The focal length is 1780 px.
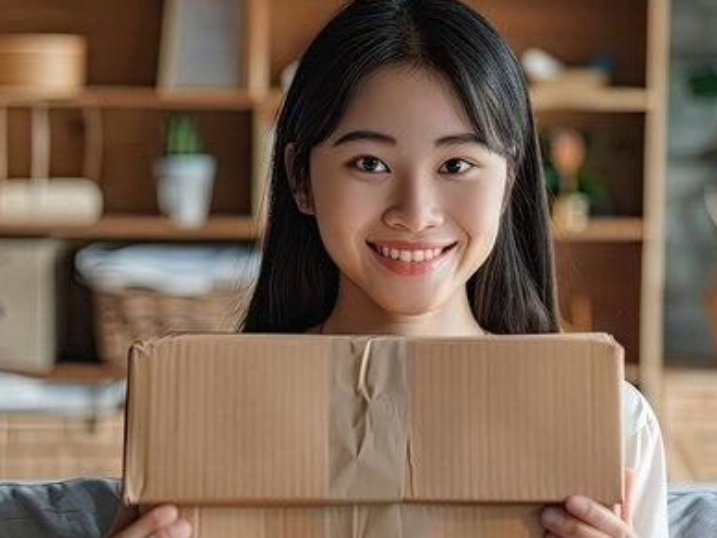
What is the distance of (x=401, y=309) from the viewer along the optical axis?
63.6 inches

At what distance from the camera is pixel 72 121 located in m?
4.67

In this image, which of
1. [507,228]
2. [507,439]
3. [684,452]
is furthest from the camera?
[684,452]

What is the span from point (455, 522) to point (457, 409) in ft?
0.27

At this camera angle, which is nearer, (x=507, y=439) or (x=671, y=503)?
(x=507, y=439)

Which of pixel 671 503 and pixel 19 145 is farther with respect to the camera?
pixel 19 145

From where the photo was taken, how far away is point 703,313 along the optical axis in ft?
15.3

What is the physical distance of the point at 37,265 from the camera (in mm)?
4392

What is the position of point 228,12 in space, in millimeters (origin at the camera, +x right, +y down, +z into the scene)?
(-324, -639, 4449)

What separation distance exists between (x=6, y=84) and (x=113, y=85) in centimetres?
37

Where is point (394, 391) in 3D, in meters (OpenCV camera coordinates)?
(0.03, 0.09, 1.32)

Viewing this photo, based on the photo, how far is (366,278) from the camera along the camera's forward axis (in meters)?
1.61

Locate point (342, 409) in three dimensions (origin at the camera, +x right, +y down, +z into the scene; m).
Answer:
(-0.01, 0.10, 1.32)

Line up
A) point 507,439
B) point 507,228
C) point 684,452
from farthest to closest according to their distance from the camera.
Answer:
point 684,452, point 507,228, point 507,439

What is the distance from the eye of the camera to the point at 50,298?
14.5ft

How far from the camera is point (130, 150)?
4.66m

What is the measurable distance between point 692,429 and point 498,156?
2673 mm

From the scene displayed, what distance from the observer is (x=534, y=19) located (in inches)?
179

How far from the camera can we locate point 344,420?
1316 millimetres

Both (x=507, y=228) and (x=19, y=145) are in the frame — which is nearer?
(x=507, y=228)

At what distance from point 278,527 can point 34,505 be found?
23.0 inches

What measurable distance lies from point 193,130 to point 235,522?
129 inches

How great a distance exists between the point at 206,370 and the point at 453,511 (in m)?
0.21
